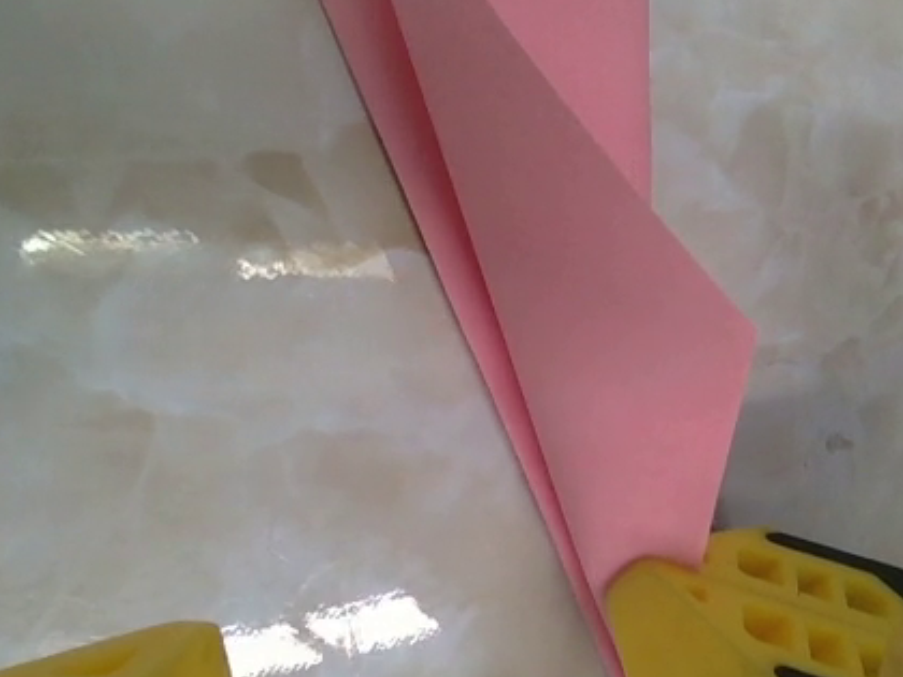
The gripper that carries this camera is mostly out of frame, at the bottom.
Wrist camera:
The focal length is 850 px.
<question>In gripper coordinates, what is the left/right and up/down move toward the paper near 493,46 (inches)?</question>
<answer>left by 0.4 in and up by 2.2 in</answer>
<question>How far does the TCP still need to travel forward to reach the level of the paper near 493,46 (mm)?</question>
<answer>87 mm</answer>
